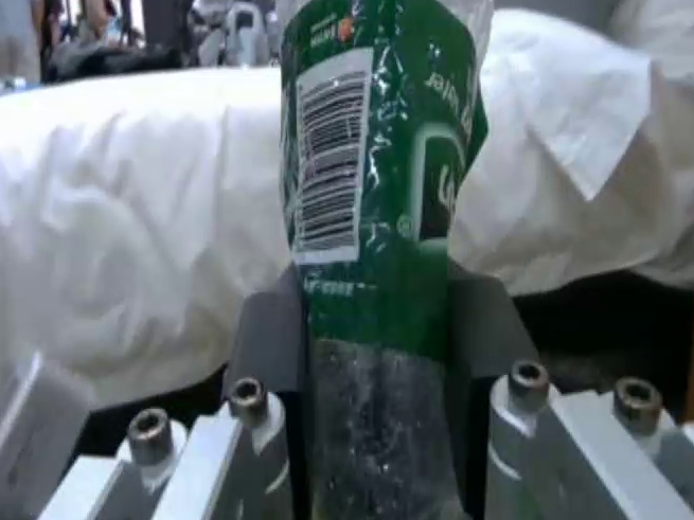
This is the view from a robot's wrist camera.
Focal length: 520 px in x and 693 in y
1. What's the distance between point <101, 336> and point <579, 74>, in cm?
Approximately 63.1 centimetres
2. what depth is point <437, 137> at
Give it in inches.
Approximately 4.3 inches
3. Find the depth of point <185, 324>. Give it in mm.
Approximately 623 millimetres
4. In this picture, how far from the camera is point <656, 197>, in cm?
Approximately 69.7 centimetres
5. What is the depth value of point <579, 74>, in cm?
Approximately 65.6 centimetres
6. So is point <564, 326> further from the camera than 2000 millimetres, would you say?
No
